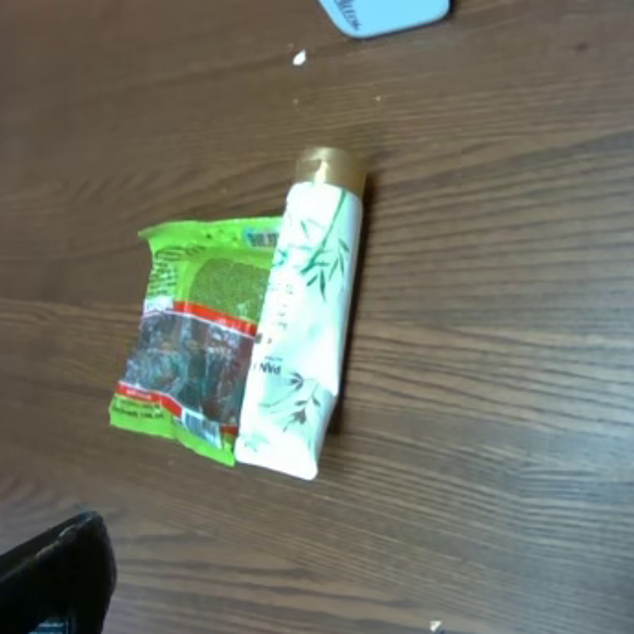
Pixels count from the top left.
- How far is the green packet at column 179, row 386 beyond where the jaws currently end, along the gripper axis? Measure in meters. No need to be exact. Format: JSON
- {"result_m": 0.30}
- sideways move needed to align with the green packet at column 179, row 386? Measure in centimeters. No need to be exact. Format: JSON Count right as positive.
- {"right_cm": -16}
